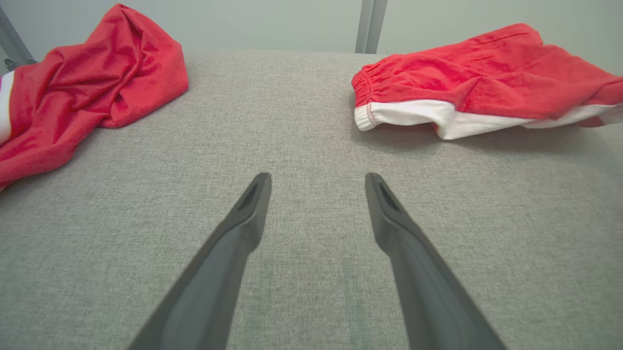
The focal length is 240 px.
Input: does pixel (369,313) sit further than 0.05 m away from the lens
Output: Yes
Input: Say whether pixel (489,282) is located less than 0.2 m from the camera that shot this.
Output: Yes
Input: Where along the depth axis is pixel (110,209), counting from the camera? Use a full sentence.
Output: The camera sees pixel (110,209) at a depth of 0.161 m.
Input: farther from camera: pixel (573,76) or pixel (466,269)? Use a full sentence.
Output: Between pixel (573,76) and pixel (466,269), the object deeper in the scene is pixel (573,76).
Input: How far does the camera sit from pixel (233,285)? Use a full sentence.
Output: The depth at pixel (233,285) is 0.069 m.
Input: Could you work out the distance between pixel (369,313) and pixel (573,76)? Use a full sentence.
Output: Measured in 3D, the distance from pixel (369,313) to pixel (573,76) is 0.322 m.
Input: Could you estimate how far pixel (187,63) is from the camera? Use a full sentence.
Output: Looking through the camera, pixel (187,63) is about 0.328 m away.
